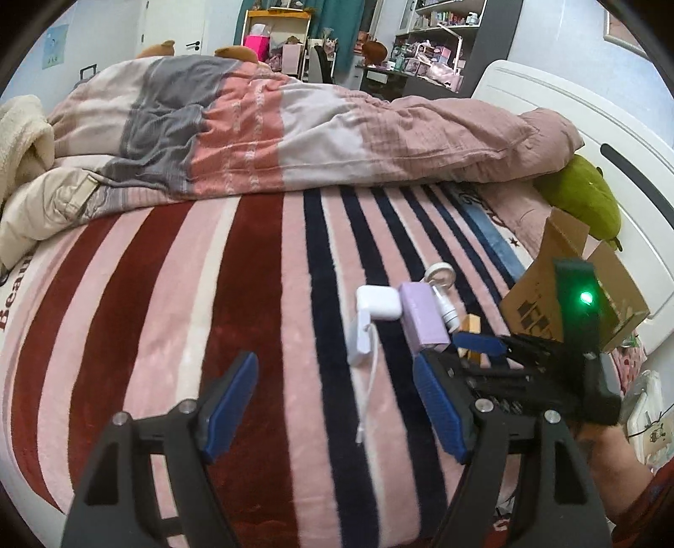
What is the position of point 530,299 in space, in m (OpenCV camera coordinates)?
(0.262, 0.018, 0.274)

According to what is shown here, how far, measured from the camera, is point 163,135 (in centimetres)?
32.7

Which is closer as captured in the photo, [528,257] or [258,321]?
[258,321]

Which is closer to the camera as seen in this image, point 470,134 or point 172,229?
point 172,229

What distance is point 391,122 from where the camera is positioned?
41.5 centimetres

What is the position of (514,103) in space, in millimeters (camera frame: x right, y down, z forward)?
(857, -872, 773)

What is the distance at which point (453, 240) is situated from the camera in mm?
429

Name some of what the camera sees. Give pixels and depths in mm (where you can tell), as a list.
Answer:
- green plush toy (583,196)
- open cardboard box (543,295): 250 mm
- wooden block (471,326)
- lilac box (423,318): 262 mm
- tape roll (440,273): 313 mm
- rumpled quilt (274,135): 380 mm

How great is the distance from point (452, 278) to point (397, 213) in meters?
0.188

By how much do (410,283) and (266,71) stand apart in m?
0.623

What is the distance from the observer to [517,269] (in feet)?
1.377

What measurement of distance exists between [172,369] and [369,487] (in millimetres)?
197

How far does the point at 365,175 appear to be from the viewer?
0.437 m

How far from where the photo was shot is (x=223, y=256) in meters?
0.294

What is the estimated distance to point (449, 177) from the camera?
53.9 cm

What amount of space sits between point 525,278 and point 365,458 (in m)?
0.301

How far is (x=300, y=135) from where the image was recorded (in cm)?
38.4

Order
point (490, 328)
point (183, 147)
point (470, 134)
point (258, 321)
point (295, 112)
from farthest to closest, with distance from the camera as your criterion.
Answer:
point (470, 134) → point (295, 112) → point (183, 147) → point (490, 328) → point (258, 321)
